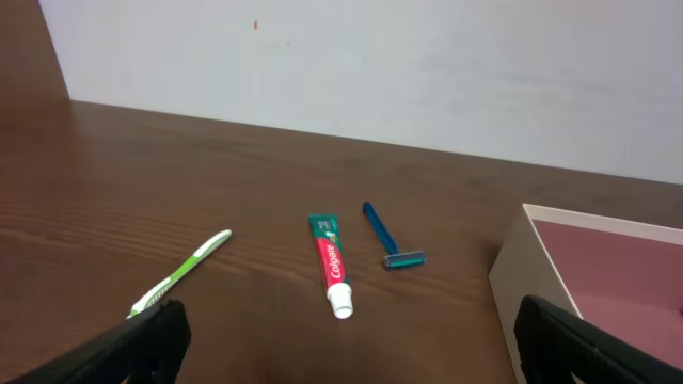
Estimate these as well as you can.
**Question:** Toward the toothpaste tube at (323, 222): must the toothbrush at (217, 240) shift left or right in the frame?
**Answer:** right

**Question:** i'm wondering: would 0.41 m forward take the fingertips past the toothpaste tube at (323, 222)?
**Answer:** yes

